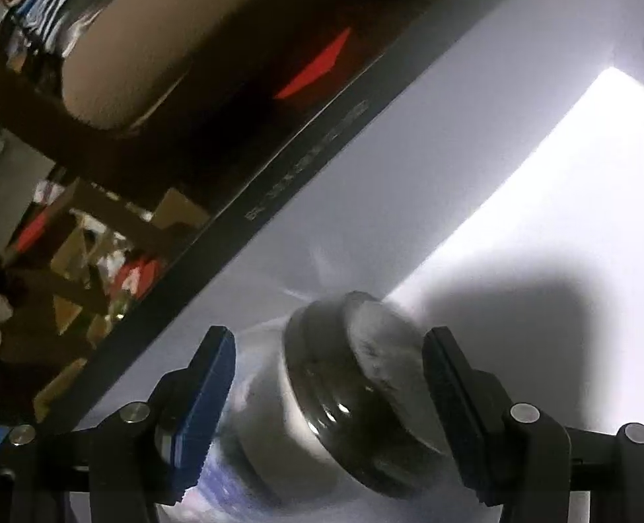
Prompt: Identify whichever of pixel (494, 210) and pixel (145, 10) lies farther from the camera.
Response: pixel (145, 10)

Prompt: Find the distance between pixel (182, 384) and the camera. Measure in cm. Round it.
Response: 9

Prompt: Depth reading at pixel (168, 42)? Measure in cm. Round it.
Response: 50

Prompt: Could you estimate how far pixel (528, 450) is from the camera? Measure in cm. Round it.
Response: 7

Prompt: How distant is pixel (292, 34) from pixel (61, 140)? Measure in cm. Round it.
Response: 43

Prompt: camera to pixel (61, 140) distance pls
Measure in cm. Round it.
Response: 53

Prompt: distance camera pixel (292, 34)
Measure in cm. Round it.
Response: 62

